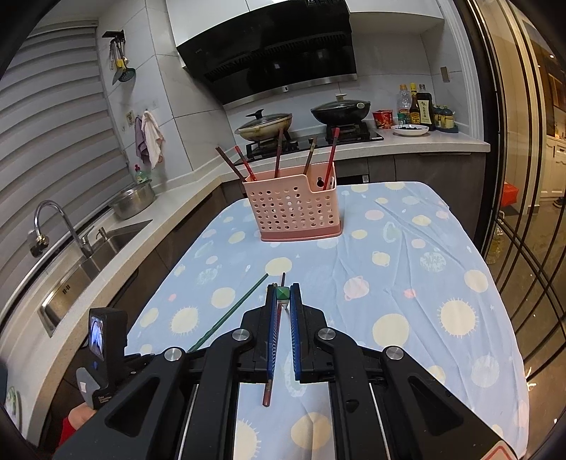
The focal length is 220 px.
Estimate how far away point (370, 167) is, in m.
0.85
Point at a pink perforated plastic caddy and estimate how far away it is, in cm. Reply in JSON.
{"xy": [292, 206], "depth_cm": 44.0}
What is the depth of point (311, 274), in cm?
38.4
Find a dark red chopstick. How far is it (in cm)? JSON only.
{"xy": [225, 157], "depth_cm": 39.4}
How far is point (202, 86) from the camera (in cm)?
105.4
